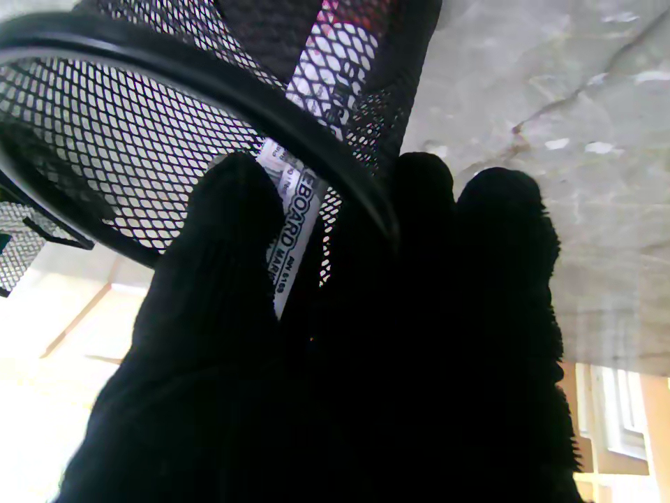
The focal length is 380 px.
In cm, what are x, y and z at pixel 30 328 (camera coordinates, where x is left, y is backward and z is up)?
(48.2, -60.4, -12.2)

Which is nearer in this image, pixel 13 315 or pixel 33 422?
pixel 33 422

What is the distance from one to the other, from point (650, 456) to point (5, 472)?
0.663 metres

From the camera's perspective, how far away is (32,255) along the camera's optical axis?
0.330 m

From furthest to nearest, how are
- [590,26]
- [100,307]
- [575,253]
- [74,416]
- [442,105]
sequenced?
1. [100,307]
2. [74,416]
3. [575,253]
4. [442,105]
5. [590,26]

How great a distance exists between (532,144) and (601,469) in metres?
0.288

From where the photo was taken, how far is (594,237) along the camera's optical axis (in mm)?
198

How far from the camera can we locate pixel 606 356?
0.322 m

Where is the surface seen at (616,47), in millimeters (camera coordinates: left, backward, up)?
(-89, -118, 64)

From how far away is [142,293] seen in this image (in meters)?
0.590

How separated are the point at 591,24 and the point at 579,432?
327mm

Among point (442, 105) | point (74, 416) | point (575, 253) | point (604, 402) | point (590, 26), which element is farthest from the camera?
point (74, 416)

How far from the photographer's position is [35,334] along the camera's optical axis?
59.5 centimetres

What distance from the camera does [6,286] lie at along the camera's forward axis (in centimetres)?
31.4

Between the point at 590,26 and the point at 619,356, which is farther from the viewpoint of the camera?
the point at 619,356

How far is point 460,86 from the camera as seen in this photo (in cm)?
14.6

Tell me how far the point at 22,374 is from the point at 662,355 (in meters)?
0.763

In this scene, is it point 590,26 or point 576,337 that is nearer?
point 590,26

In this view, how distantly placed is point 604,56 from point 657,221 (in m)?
0.098

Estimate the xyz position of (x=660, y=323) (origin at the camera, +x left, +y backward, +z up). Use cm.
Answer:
(-22.1, -25.2, -4.9)

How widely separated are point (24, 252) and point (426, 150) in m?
0.339

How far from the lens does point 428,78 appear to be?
5.79 inches

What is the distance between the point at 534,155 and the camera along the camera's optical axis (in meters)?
0.163
